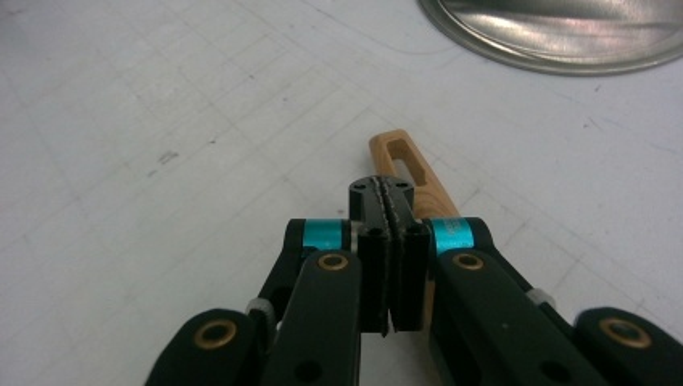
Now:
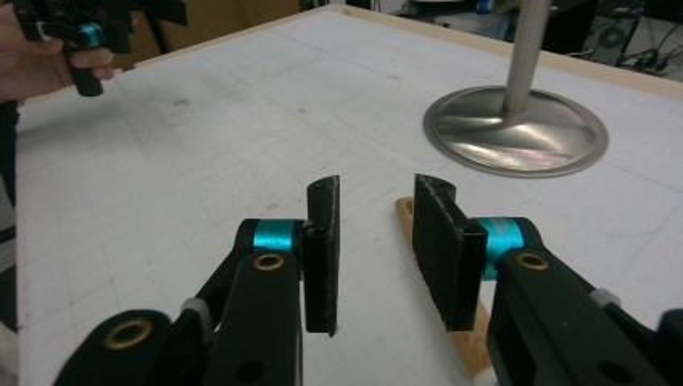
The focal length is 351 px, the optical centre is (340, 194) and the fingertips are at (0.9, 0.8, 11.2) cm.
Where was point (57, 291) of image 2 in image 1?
out of view
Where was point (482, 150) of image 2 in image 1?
[516, 27]
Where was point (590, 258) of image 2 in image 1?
out of view
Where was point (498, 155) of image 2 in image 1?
[544, 35]
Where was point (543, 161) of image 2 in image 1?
[624, 44]
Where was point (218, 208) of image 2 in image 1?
[80, 166]
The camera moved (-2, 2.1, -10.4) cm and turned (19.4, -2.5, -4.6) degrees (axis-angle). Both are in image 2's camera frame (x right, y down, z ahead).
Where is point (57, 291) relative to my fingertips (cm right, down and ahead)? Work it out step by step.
In image 1: out of view, so can't triangulate
Depth ≈ 22.2 cm
Right of the camera ≈ -18.1 cm
Down from the camera ≈ 6.3 cm
From the fingertips = (right, down, depth) - fingertips = (-18.1, 6.3, 22.2) - (0.9, 0.8, 11.2) = (-19.0, 5.5, 11.0) cm
Would closing now pinch that exact spot? no
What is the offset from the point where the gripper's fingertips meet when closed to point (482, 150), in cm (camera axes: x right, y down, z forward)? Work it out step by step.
In image 1: (516, 27)
Lens distortion: small
Corrected for the turn = (516, 27) rotated by (-19.4, 2.5, 4.6) degrees = (527, 168)
Shift in x = 527 - 482 = 45 px
Pixels from centre = 527 - 340 = 187 px
Depth = (focal length × move right - pixels from centre × move ahead) / shift = (351 × (-2) - 187 × (-10.4)) / 45 = (-702 - (-1944.8)) / 45 = 1242.8 / 45 = 27.6 cm
Right of the camera = (x - centre x) × depth / focal length = (482 - 340) × 27.6 / 351 = 11.2 cm
Down from the camera = (y - centre y) × depth / focal length = (150 - 194) × 27.6 / 351 = -3.5 cm
From the fingertips = (right, down, depth) - fingertips = (11.2, -3.5, 27.6) - (0.9, 0.8, 11.2) = (10.3, -4.3, 16.4) cm
Would closing now pinch that exact spot? no
